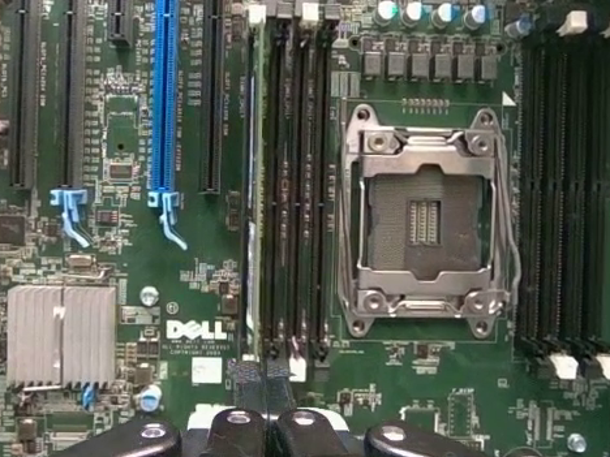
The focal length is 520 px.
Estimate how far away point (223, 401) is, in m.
0.228
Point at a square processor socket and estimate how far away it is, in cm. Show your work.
Position in the image: (428, 250)
Endpoints: (428, 128), (428, 318)
Span in the image = 318 - 128 = 190 px
Actual span: about 8.4 cm
Distance from the camera = focal length * actual span / span in the image = 520 * 8.4 / 190 = 23.0 cm
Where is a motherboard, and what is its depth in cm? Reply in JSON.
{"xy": [292, 124], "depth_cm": 22.8}
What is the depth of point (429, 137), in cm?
22.7
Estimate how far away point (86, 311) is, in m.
0.220
